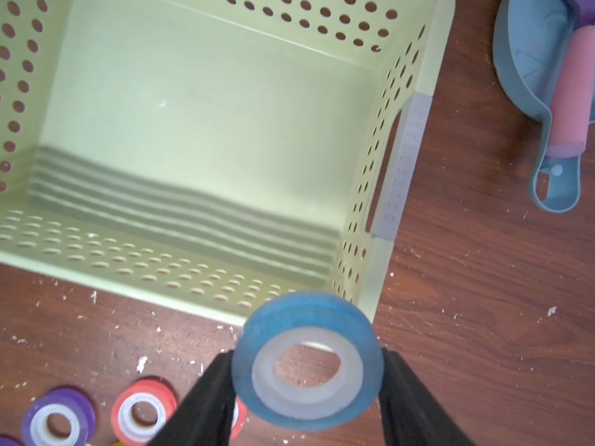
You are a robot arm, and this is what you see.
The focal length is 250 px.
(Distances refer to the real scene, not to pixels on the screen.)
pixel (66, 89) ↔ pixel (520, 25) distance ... 41 cm
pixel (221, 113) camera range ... 23 cm
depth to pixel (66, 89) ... 22 cm
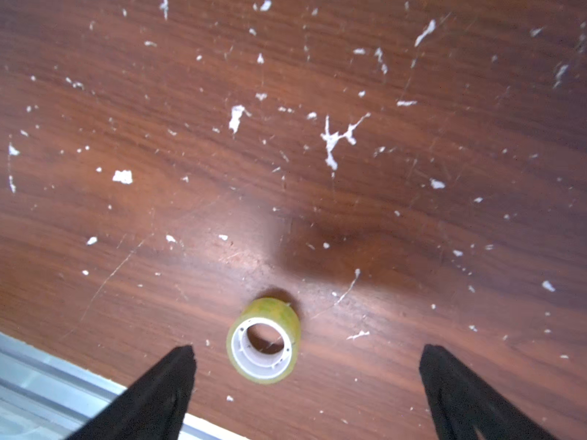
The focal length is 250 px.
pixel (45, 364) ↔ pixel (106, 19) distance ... 24 cm
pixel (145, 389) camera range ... 7 cm
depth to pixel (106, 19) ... 15 cm
